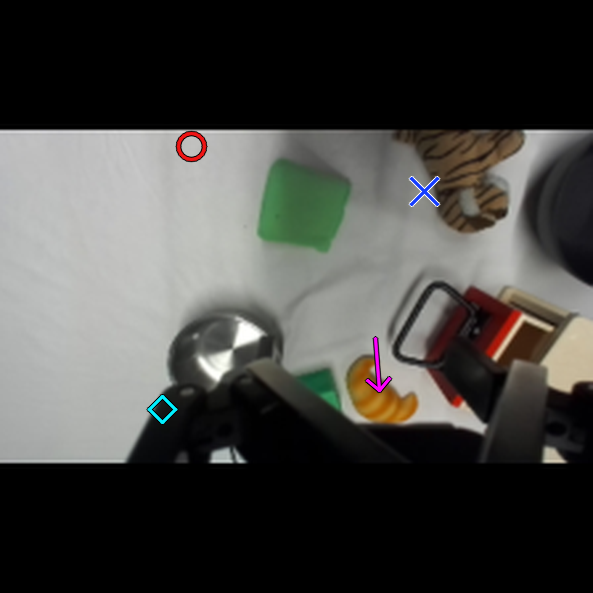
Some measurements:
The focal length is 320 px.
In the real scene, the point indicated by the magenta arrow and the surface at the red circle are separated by 38 centimetres, point to point.
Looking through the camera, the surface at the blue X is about 37 centimetres away.
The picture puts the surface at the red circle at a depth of 35 centimetres.
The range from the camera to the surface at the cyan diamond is 9 centimetres.
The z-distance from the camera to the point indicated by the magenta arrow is 43 centimetres.
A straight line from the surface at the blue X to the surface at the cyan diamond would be 37 centimetres long.
